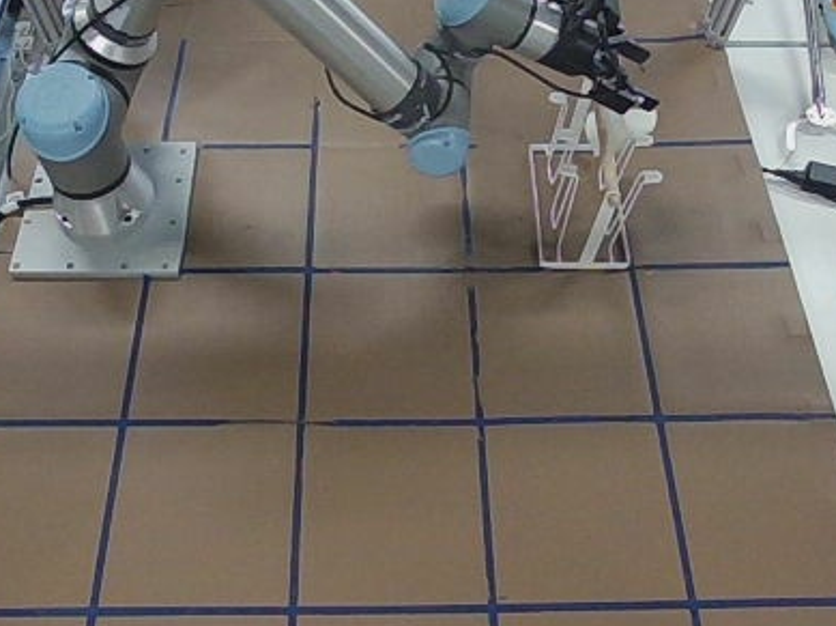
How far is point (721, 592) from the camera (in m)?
0.95
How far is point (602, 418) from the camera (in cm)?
106.1
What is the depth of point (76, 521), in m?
1.00
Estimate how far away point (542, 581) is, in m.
0.96
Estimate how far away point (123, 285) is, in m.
1.17
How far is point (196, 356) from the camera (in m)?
1.12
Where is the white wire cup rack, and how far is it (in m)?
(579, 222), 1.212 m
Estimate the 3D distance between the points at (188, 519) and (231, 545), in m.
0.07
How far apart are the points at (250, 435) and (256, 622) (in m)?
0.23
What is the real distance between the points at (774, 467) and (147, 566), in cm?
80.5
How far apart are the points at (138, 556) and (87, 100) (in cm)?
58.4
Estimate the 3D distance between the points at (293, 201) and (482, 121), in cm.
34.6
